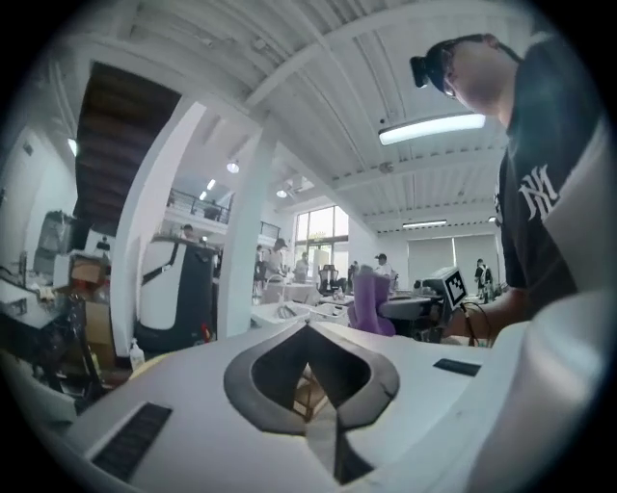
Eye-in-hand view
Looking through the camera, the point at (277, 253) is about 2.76 meters away.
From the viewpoint of this photo, the point at (386, 135) is 1.21 meters away.
Between the point at (405, 213) and the point at (386, 135), the distance is 3.01 meters.
From the viewpoint of this photo, the point at (311, 173) is 2.13 meters away.
Measured from the camera, the point at (265, 318) is 1.03 meters away.
Out of the point at (369, 309) and the point at (405, 213), closest to the camera is the point at (369, 309).
The point at (423, 221) has a depth from the camera of 3.56 meters.
